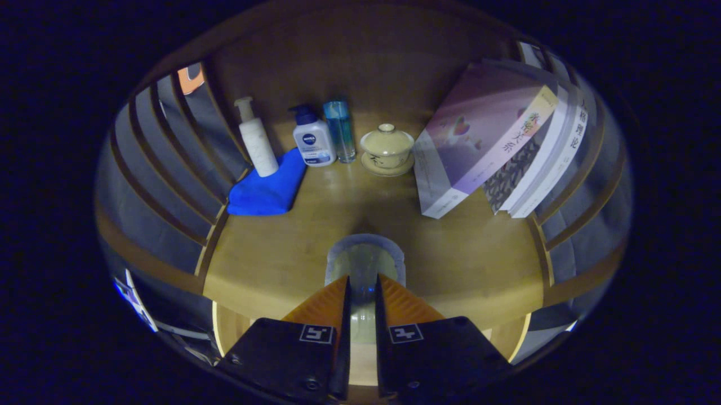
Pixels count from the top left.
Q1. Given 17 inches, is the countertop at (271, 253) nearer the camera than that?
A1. yes

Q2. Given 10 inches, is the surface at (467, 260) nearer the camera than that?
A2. yes

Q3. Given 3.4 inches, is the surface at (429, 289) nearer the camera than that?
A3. no

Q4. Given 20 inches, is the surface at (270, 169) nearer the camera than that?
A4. yes

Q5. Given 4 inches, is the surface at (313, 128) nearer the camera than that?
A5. no

